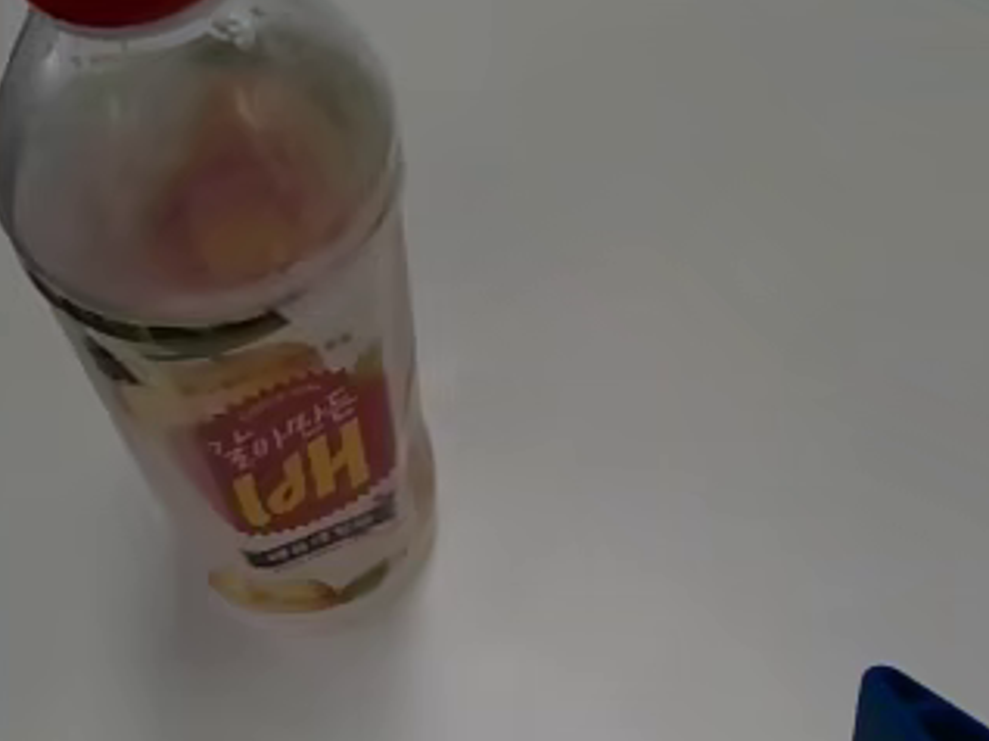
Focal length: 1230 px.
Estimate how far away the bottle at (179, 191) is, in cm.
19.5
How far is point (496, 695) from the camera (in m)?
0.297
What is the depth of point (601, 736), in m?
0.291
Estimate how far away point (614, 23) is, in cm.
41.4
